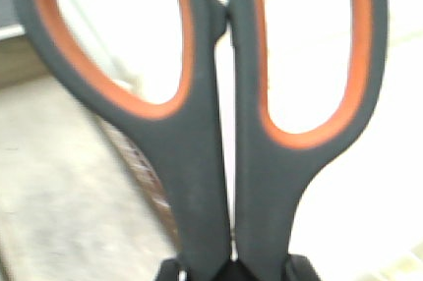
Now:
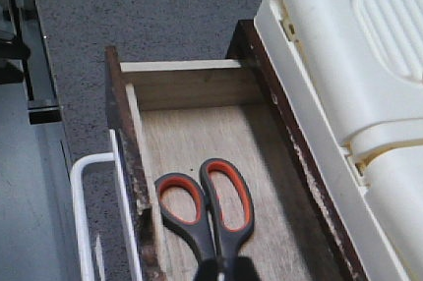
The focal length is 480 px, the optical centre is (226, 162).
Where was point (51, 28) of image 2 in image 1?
out of view
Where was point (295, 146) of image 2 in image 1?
hidden
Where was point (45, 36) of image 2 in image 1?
out of view
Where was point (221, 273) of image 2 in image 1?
on the gripper
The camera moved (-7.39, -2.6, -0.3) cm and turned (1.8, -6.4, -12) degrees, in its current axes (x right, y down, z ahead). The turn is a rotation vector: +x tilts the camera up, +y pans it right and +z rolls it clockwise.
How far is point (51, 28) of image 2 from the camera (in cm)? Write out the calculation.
In image 1: out of view, so can't triangulate
Depth ≈ 61.0 cm
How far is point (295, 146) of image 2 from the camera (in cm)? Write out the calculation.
In image 1: hidden, so can't triangulate
Depth ≈ 31.4 cm
